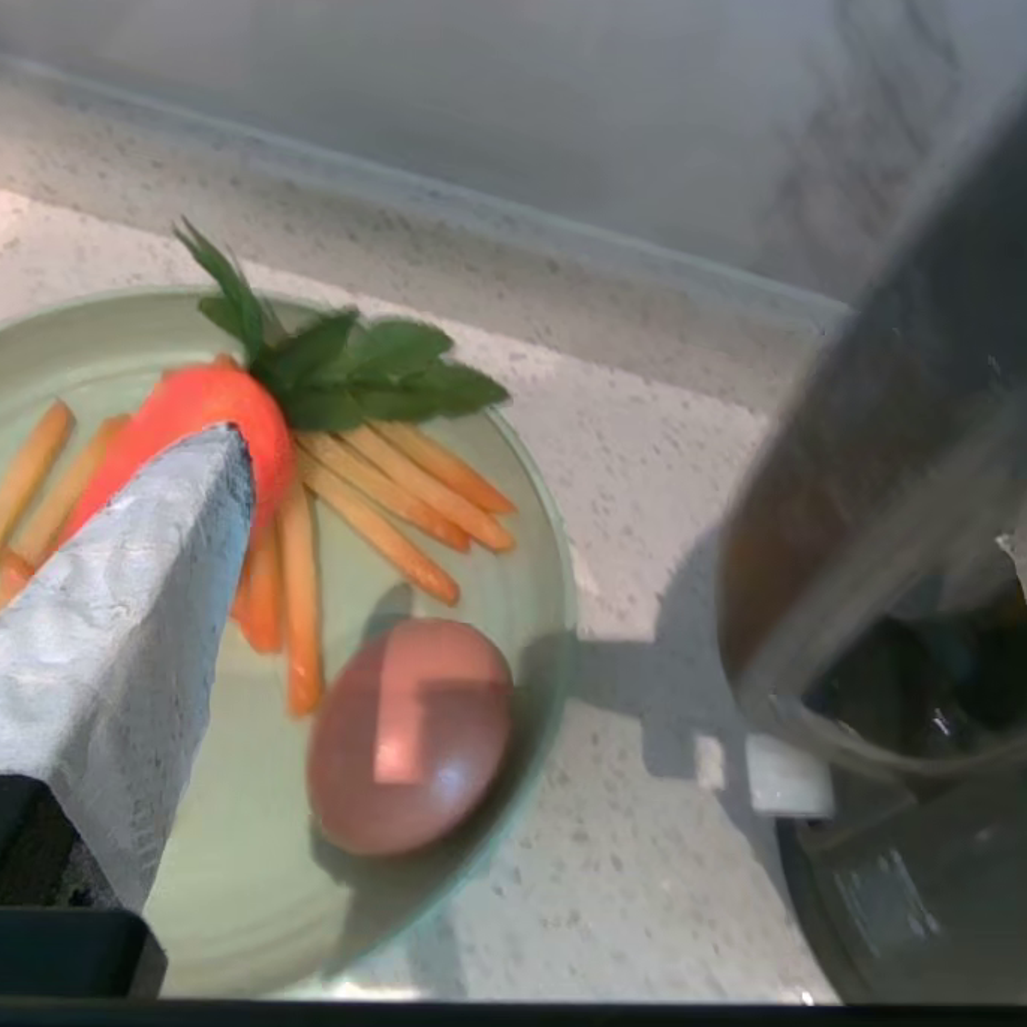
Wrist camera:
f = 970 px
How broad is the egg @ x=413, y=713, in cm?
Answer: Somewhere near 4.6 cm.
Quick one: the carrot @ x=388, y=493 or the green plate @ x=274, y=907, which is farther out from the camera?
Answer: Farther: the carrot
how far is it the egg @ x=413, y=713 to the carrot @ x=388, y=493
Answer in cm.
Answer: About 8.3 cm, straight-line.
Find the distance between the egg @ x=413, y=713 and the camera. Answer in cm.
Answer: About 22.5 cm from the camera.
